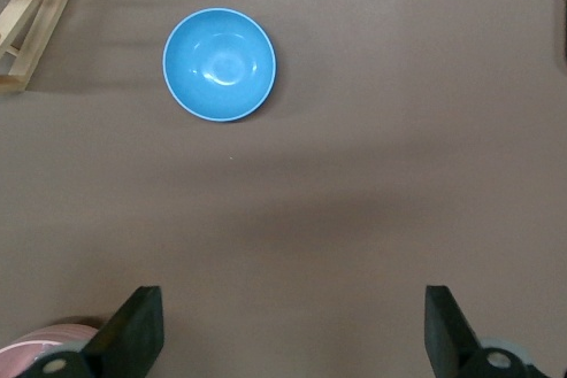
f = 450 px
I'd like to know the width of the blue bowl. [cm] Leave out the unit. 13.9
